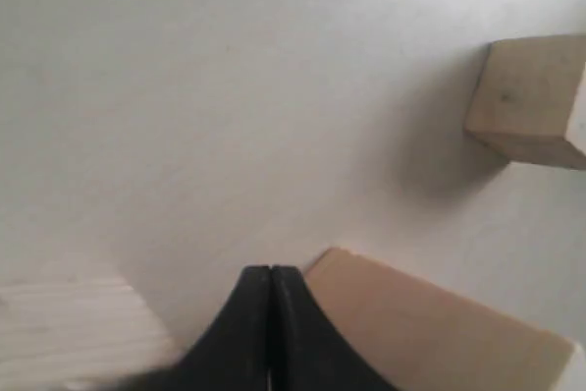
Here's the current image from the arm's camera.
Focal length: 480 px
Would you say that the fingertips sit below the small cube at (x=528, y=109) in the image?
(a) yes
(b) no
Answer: a
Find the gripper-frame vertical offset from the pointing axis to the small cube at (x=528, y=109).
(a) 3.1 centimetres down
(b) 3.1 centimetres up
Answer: b
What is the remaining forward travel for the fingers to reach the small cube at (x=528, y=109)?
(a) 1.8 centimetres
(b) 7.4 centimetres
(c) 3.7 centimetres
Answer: b
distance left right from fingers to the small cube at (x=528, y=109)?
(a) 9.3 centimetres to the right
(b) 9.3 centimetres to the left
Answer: a
